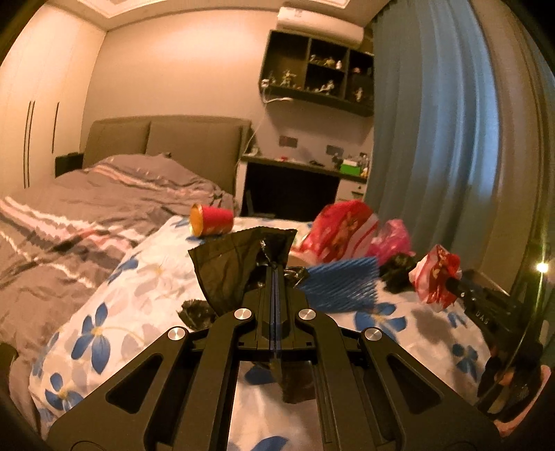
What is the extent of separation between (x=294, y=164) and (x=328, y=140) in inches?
27.02

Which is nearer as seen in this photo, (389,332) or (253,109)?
(389,332)

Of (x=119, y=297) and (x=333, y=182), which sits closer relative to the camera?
(x=119, y=297)

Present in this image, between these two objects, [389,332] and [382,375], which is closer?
[382,375]

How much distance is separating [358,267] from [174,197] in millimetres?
1198

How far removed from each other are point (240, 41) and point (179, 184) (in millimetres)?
1536

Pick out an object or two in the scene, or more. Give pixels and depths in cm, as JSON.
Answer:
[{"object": "black plastic bag", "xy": [236, 267], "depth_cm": 12.5}, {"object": "red paper cup", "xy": [211, 219], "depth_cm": 42.1}, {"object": "flowered bedspread", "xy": [138, 288], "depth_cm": 24.7}]

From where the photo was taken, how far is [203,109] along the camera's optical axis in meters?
1.71

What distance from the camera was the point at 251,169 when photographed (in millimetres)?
1611

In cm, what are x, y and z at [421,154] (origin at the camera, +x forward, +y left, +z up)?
(85.6, -75.1, 34.5)

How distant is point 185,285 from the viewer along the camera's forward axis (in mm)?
274

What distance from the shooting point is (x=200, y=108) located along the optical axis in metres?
1.70

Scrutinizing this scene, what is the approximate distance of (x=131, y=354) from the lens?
155mm

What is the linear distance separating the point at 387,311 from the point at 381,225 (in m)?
1.05

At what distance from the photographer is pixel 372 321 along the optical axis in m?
0.25

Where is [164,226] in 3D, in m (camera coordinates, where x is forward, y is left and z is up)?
(0.509, 0.293, -0.014)

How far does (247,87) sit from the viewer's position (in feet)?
5.48

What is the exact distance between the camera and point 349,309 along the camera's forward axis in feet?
0.83
